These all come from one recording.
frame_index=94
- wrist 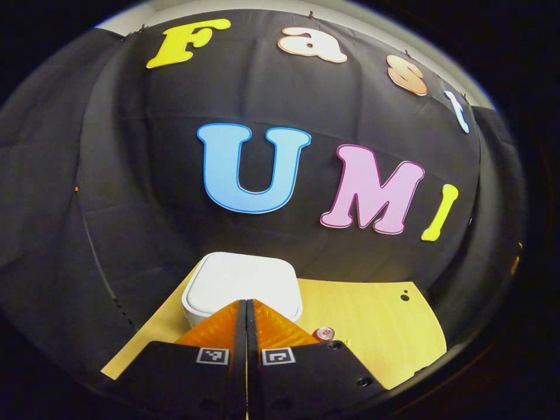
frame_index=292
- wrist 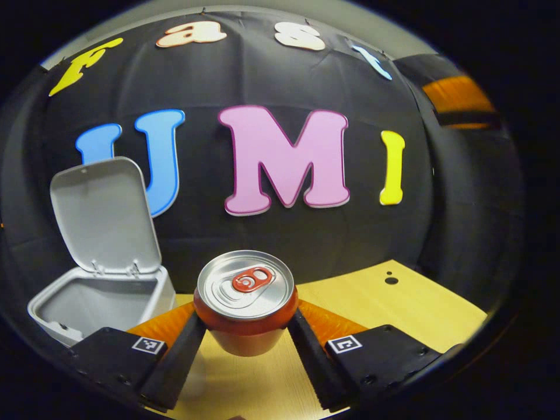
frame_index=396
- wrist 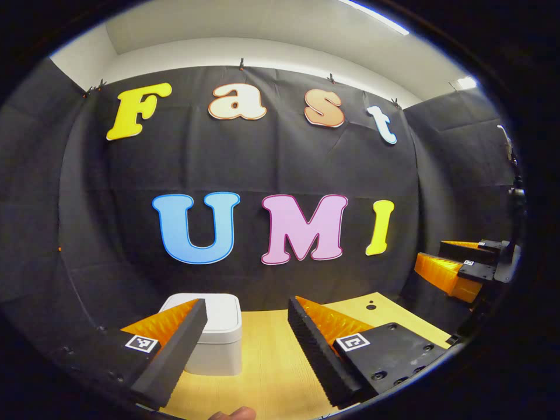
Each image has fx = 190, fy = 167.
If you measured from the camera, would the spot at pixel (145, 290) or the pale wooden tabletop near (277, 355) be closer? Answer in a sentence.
The nearer to the camera, of the spot at pixel (145, 290) and the pale wooden tabletop near (277, 355), is the pale wooden tabletop near (277, 355).
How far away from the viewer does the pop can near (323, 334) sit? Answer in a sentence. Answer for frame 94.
The depth at the pop can near (323, 334) is 15.0 inches.
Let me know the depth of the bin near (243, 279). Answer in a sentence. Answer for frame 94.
In camera coordinates, the bin near (243, 279) has a depth of 13.4 inches.
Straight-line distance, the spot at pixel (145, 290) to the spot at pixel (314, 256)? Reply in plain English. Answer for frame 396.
Straight-line distance, the spot at pixel (145, 290) to the spot at pixel (314, 256): 31.3 inches.
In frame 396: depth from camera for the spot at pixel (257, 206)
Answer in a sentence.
The range from the camera to the spot at pixel (257, 206) is 27.3 inches.
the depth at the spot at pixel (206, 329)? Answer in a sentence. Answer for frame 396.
From where the picture was taken, the spot at pixel (206, 329) is about 11.7 inches away.
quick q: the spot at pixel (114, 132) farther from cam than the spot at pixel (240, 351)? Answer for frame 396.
Yes
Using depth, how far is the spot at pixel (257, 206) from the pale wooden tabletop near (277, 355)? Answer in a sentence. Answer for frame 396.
The Euclidean distance from the spot at pixel (257, 206) to the pale wooden tabletop near (277, 355) measures 25.5 inches.
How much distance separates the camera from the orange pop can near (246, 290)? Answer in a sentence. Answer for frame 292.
Seen from the camera, the orange pop can near (246, 290) lies at a depth of 3.7 inches.
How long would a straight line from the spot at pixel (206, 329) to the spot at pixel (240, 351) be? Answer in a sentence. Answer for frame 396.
Going straight from the spot at pixel (206, 329) to the spot at pixel (240, 351) covers 5.4 inches.
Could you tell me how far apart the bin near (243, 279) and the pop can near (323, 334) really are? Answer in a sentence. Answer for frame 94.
The 3D distance between the bin near (243, 279) and the pop can near (323, 334) comes to 11.5 inches.
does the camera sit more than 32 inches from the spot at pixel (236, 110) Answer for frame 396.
No
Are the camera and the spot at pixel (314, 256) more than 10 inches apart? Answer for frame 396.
Yes
